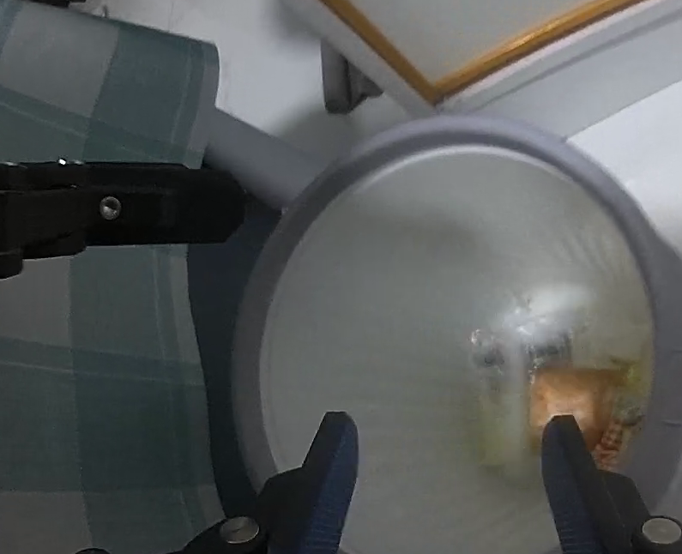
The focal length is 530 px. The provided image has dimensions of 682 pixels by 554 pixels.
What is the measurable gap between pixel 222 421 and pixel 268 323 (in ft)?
0.269

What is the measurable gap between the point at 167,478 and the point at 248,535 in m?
0.198

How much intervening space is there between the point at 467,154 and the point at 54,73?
24.7 cm

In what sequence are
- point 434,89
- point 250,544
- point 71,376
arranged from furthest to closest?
1. point 434,89
2. point 71,376
3. point 250,544

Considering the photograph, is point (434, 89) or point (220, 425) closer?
point (220, 425)

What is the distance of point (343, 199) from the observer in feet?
0.793

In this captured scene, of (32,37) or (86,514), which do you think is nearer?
(86,514)

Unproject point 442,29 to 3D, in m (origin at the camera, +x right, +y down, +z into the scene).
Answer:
(0.055, -0.150, 0.292)

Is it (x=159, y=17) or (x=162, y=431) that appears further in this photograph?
(x=159, y=17)

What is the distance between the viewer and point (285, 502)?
0.086 metres

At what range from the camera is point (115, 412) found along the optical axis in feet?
0.794

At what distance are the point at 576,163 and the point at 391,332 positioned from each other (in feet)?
0.450

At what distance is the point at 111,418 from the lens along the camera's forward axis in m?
0.239

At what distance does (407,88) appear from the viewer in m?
0.333

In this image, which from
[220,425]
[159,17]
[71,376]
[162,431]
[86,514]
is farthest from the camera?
[159,17]

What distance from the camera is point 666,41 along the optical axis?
29.4cm

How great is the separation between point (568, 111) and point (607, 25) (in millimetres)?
92

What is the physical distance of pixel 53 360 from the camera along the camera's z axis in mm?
226

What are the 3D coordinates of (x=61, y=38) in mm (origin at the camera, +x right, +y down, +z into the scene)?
(-183, -147, 276)

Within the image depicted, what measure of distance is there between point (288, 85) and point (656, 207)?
52.1cm

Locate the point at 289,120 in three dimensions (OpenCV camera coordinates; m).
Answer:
(-0.072, -0.204, 0.676)

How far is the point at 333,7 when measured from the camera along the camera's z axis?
0.266 meters

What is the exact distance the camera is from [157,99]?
0.320 metres
